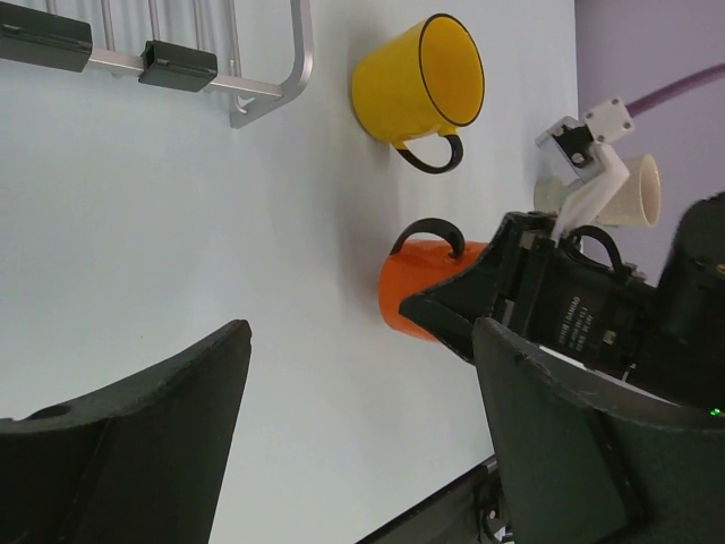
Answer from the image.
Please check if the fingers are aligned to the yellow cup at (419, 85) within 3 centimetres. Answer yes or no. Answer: No
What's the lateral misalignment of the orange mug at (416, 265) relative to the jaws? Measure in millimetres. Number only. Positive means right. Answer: 42
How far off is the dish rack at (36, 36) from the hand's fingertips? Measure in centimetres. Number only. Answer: 17.2
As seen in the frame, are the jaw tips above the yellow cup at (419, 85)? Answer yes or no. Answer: No
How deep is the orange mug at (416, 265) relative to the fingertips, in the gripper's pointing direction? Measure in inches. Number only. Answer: 5.8
